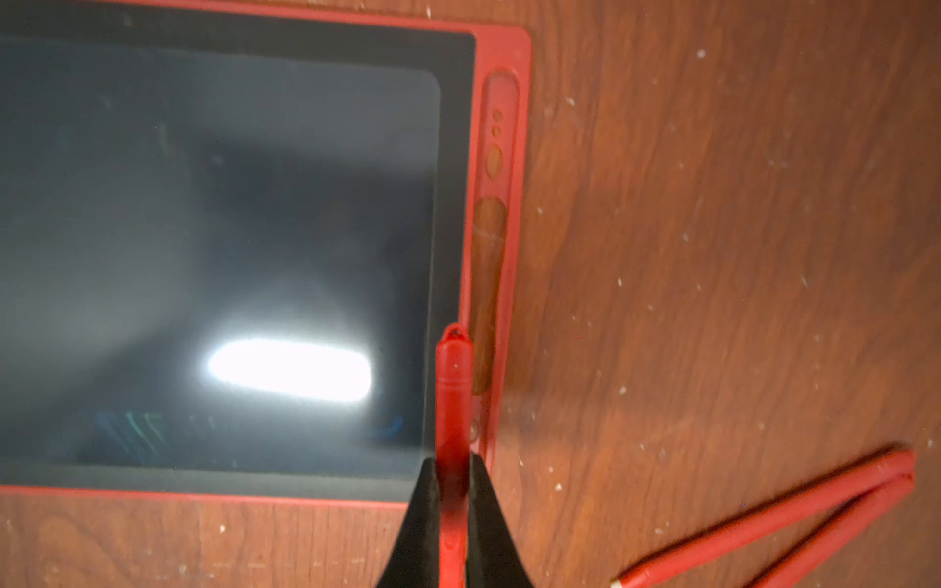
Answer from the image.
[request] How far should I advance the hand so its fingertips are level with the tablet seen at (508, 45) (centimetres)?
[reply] Moving straight along its axis, the tool tip reaches the level of the tablet seen at (508, 45) after 4.4 centimetres.
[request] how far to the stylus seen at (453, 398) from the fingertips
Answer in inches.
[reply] The distance separating the stylus seen at (453, 398) from the fingertips is 1.2 inches.
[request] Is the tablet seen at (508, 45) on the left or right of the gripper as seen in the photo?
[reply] In this image, the tablet seen at (508, 45) sits on the gripper's right.
